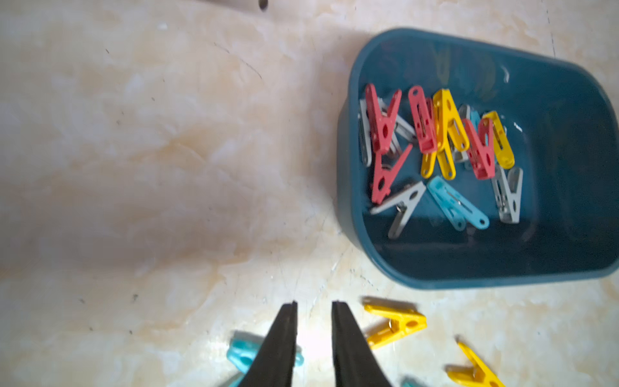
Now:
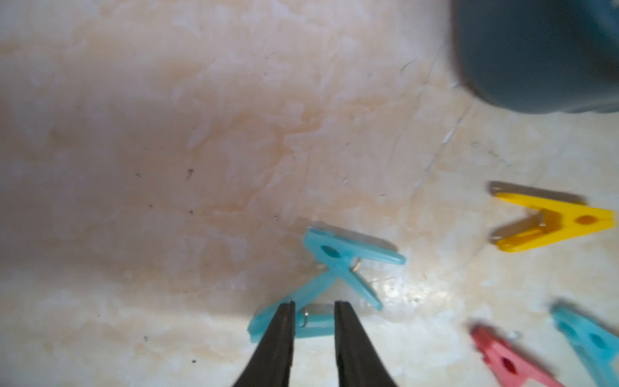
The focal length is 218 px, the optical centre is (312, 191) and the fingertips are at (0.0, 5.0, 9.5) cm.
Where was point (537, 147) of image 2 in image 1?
[388, 273]
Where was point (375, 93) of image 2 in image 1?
[288, 236]
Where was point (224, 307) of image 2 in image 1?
out of view
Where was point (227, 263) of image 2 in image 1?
[159, 376]
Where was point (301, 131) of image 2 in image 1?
[232, 262]
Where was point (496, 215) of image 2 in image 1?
[365, 319]
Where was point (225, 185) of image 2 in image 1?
[165, 307]
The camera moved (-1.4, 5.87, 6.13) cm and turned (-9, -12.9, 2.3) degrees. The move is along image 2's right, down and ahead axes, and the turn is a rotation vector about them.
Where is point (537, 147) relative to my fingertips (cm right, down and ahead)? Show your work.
Same point in image 1: (388, 273)
Lens distortion: small
Corrected for the turn = (388, 273) rotated by (9, 12.9, -2.3) degrees = (446, 238)
Parallax in x = 446 - 537 = -91 px
Pixels from centre = 446 - 312 = 134 px
Depth = (focal length * move right - pixels from centre * move ahead) / parallax = (218 * (-1.4) - 134 * 6.13) / (-91) = (-305.2 - 821.42) / (-91) = -1126.62 / (-91) = 12.4 cm
Right of the camera: about 12.9 cm
Down from the camera: about -2.3 cm
From the fingertips = (right, down, depth) - fingertips = (12.9, -2.3, 12.4) - (0.0, 5.0, 9.5) = (12.9, -7.3, 2.9) cm
Between the fingers? no
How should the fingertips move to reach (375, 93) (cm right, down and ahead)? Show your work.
Same point in image 1: (288, 236)
Lens distortion: small, but non-square pixels can throw off triangulation
Depth: about 12.4 cm
Right of the camera: about 3.6 cm
Down from the camera: about -5.2 cm
From the fingertips = (right, down, depth) - fingertips = (3.6, -5.2, 12.4) - (0.0, 5.0, 9.5) = (3.6, -10.2, 2.9) cm
Between the fingers? no
